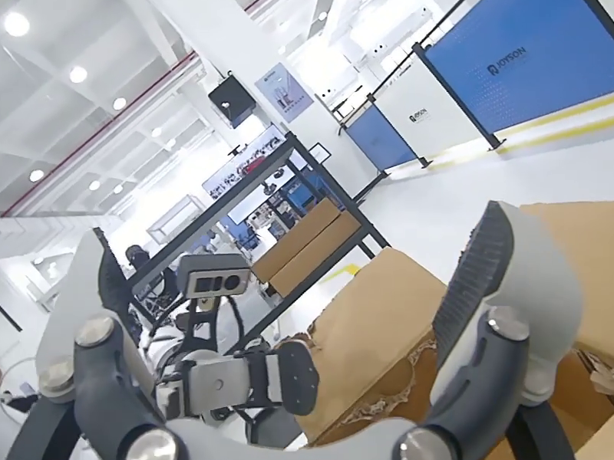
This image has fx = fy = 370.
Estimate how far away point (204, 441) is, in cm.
6.9
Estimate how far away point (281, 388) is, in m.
0.322
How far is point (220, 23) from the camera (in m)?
3.589
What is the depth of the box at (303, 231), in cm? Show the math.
Actual size ~ 29.2 cm
Edges: (257, 276), (334, 203)
Apparent size = sqrt((334 - 257)**2 + (276 - 203)**2) = 106 px
Distance = focal length * actual size / apparent size = 370 * 29.2 / 106 = 101.9 cm
